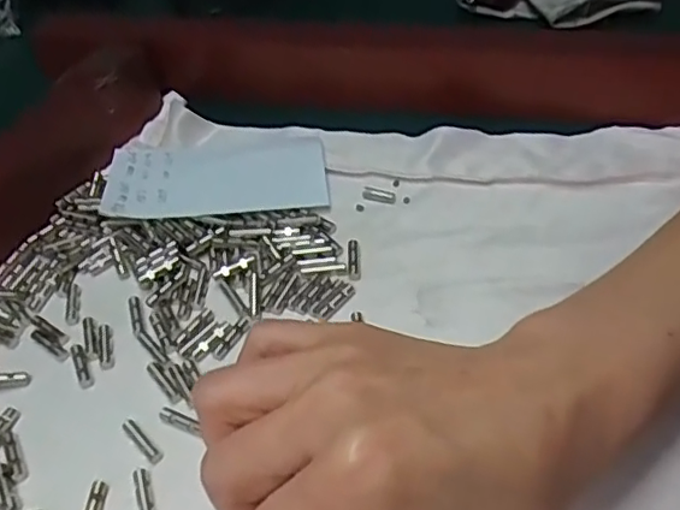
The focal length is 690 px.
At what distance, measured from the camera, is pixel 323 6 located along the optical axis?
52.2 centimetres

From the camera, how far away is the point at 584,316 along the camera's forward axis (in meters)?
0.222

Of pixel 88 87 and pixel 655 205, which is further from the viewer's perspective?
pixel 88 87

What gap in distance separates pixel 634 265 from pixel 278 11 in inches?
15.14

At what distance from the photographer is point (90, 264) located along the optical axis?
0.318 m

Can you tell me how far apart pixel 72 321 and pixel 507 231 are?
0.632 ft

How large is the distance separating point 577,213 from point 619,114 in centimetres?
7.7

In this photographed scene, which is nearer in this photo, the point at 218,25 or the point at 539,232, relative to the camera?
the point at 539,232

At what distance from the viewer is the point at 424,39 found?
355 mm

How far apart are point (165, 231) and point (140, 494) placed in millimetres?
121

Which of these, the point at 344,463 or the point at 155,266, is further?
the point at 155,266

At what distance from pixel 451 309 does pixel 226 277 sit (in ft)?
0.321

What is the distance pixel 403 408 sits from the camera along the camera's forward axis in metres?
0.178

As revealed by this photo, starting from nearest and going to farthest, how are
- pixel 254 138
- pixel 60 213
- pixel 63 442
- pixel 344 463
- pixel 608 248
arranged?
1. pixel 344 463
2. pixel 63 442
3. pixel 608 248
4. pixel 60 213
5. pixel 254 138

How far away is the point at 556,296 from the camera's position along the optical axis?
282mm

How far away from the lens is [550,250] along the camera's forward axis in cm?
29.6

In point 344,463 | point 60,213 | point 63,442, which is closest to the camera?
point 344,463

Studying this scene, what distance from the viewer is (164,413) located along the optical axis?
0.262 m

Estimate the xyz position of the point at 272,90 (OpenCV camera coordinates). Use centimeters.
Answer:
(-3.8, -9.2, 39.0)

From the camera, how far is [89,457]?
253 mm

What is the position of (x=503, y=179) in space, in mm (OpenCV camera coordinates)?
(78, -36, 328)

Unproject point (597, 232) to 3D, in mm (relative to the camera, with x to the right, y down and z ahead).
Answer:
(113, -10, 300)

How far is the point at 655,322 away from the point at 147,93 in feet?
0.942
